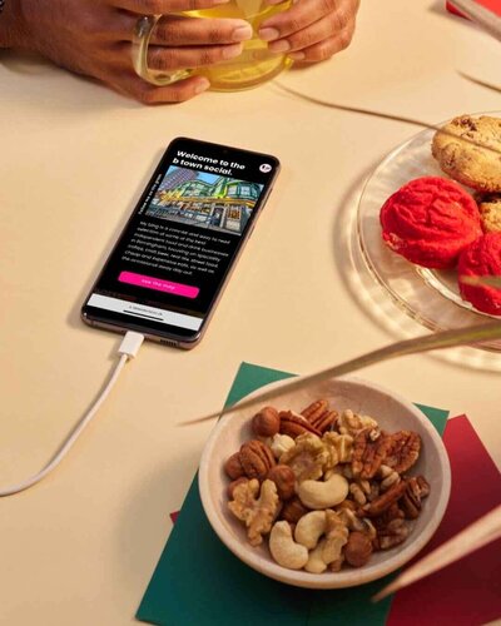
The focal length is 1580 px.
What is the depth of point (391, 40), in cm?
114.0
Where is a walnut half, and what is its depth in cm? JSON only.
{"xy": [256, 507], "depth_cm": 81.9}
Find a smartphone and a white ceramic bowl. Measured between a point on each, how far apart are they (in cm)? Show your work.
Smartphone: pixel (182, 243), depth ≈ 97.5 cm
White ceramic bowl: pixel (340, 401), depth ≈ 86.7 cm
Difference across the image ≈ 12.9 cm
Depth difference = 97.5 − 86.7 = 10.8 cm
Distance = √(difference across the image² + depth difference²) = √(12.9² + 10.8²) = 16.8 cm
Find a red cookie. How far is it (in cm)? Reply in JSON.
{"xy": [430, 222], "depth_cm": 93.9}
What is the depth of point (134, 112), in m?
1.09
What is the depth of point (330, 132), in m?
1.07
